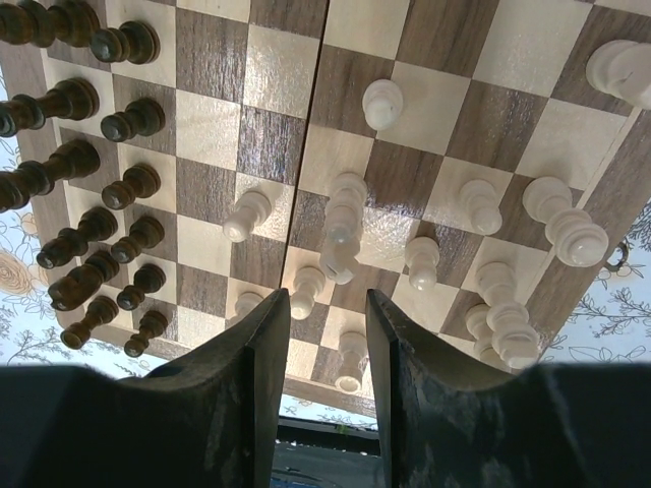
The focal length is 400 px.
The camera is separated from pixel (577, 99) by 14.6 cm.
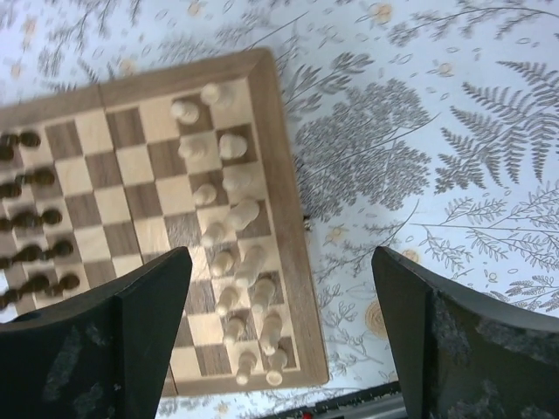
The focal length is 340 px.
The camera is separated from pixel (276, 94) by 26.3 cm.
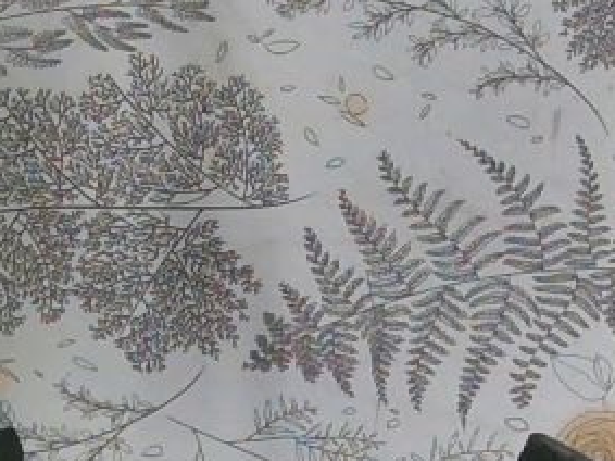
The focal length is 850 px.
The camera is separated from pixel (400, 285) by 30.3 cm.
